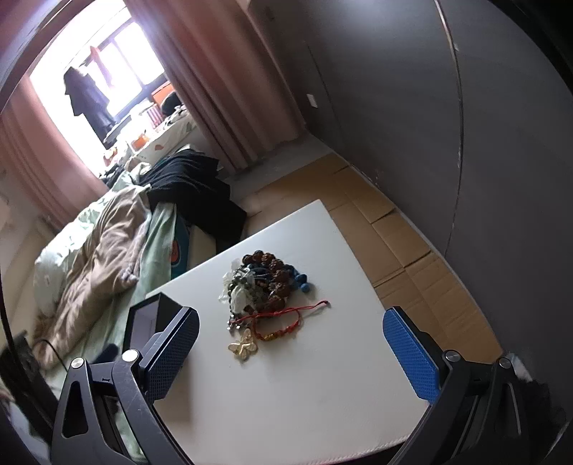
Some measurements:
1. Need depth of the butterfly @ (244, 346) from the camera. [mm] Use a full sentence.
Seen from the camera, the butterfly @ (244, 346) lies at a depth of 254 mm.
2. Need depth of the point at (277, 125) from the camera. [mm] Use a full sentence.
Seen from the camera, the point at (277, 125) lies at a depth of 1415 mm.
3. Need depth of the point at (289, 95) from the camera. [mm] Use a full sentence.
Seen from the camera, the point at (289, 95) lies at a depth of 1299 mm.
4. Need depth of the point at (452, 334) from the camera. [mm] Use a full sentence.
Seen from the camera, the point at (452, 334) lies at a depth of 467 mm.
5. Need depth of the point at (134, 323) from the camera. [mm] Use a full sentence.
Seen from the camera, the point at (134, 323) lies at a depth of 314 mm.
6. Need depth of the point at (293, 236) from the camera. [mm] Use a full sentence.
Seen from the camera, the point at (293, 236) lies at a depth of 338 mm.
7. need distance the butterfly @ (244, 346) to the point at (277, 125)
[mm] Use a full sentence.
The distance separating the butterfly @ (244, 346) and the point at (277, 125) is roughly 1529 mm.
